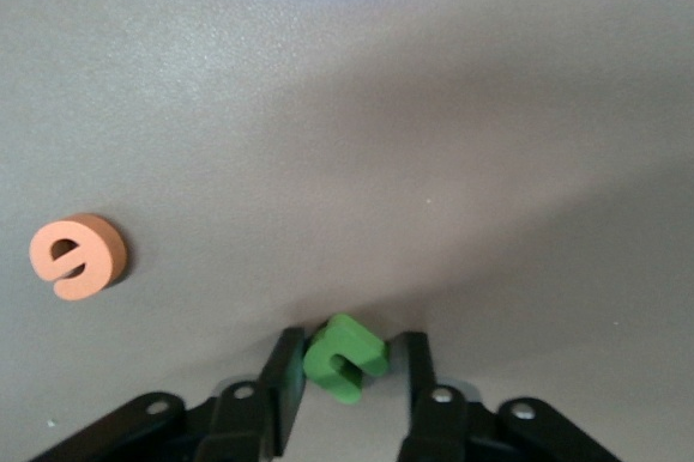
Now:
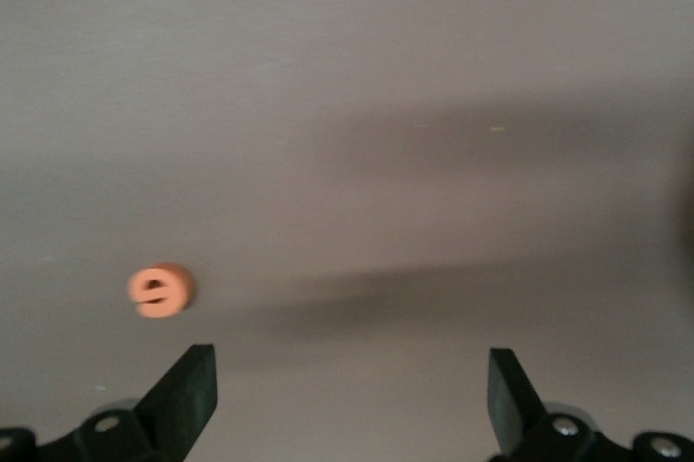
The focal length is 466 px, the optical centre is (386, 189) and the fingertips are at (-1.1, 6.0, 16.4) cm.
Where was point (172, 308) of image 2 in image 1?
[93, 287]
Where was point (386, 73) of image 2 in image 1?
out of view
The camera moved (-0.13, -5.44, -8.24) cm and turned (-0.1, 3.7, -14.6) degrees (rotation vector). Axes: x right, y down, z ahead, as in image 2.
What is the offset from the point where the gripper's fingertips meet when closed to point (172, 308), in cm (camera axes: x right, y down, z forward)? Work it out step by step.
Same point in image 1: (93, 287)
Lens distortion: small
With the camera's turn undone = (93, 287) rotated by (0.1, -3.7, 14.6) degrees = (33, 206)
Parallax in x = 33 - 172 = -139 px
Pixels from centre = 33 - 386 = -353 px
Depth = (focal length · move right - pixels from centre · move ahead) / parallax = (466 · (-0.13) - (-353) · (-8.24)) / (-139) = (-60.58 - 2908.72) / (-139) = -2969.3 / (-139) = 21.4 cm
Right of the camera = (x - centre x) · depth / focal length = (172 - 386) · 21.4 / 466 = -9.8 cm
Down from the camera = (y - centre y) · depth / focal length = (308 - 189) · 21.4 / 466 = 5.5 cm
From the fingertips = (right, down, depth) - fingertips = (-9.8, 5.5, 21.4) - (-1.1, 6.0, 16.4) = (-8.7, -0.5, 5.0) cm
If I closed now, would that point be between the fingertips? no
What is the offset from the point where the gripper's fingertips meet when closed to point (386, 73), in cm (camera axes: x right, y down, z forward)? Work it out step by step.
Same point in image 1: out of view, so can't triangulate
Estimated depth ≈ 19.9 cm
Right of the camera = (x - centre x) · depth / focal length = (386 - 386) · 19.9 / 466 = 0.0 cm
Down from the camera = (y - centre y) · depth / focal length = (73 - 189) · 19.9 / 466 = -5.0 cm
From the fingertips = (right, down, depth) - fingertips = (0.0, -5.0, 19.9) - (-1.1, 6.0, 16.4) = (1.1, -11.0, 3.5) cm
If I closed now, would that point be between the fingertips? no
